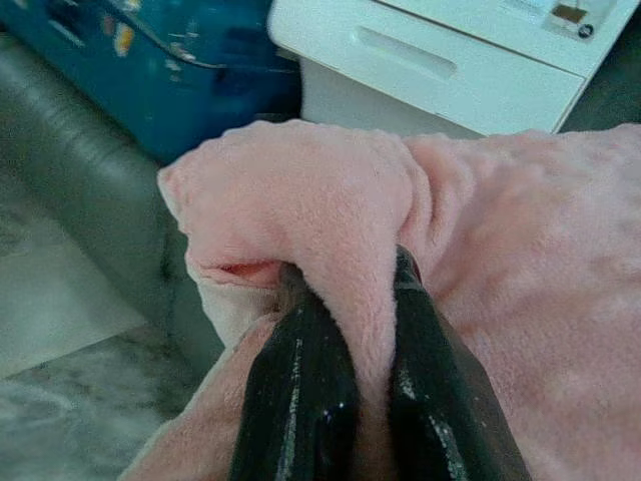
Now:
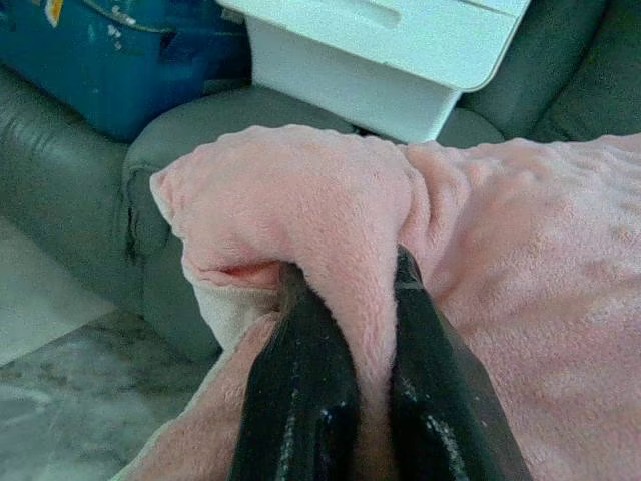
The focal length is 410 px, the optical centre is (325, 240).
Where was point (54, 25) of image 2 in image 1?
[123, 56]
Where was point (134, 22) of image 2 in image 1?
[191, 57]
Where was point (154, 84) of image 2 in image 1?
[206, 115]
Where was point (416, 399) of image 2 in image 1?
on the gripper
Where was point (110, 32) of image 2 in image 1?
[168, 65]
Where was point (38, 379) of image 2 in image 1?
[65, 384]
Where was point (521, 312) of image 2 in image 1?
moved
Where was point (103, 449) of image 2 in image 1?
[114, 465]
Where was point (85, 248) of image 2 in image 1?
[123, 264]
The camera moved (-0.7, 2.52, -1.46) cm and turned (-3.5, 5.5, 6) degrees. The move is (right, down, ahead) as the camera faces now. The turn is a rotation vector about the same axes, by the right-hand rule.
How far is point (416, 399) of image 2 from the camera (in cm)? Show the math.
In image 1: it moves with the camera, so can't triangulate
Depth by eye ≈ 5.5 cm
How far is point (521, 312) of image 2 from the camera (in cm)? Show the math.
In image 1: it moved, so can't triangulate
Depth by eye ≈ 8.9 cm
